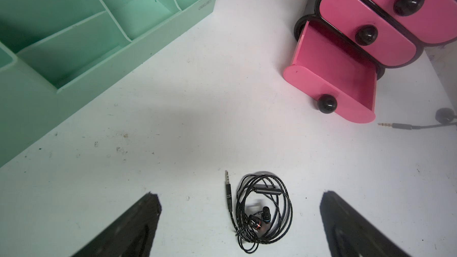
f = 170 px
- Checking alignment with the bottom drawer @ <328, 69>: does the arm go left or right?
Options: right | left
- right
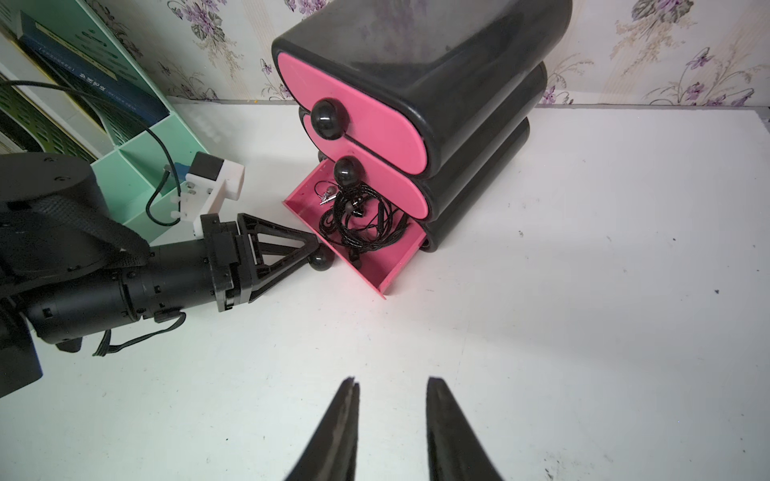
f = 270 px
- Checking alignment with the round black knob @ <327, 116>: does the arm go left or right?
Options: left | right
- left
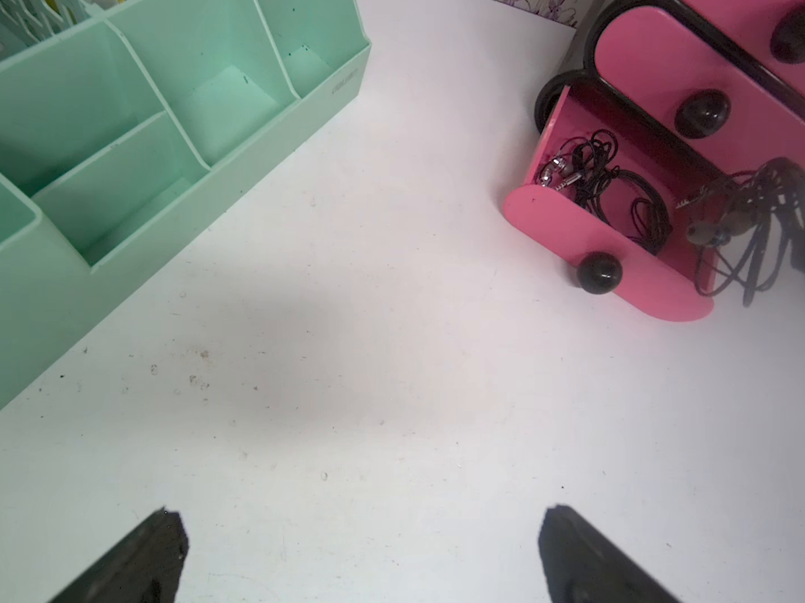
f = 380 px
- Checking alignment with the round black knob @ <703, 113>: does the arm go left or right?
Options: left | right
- right
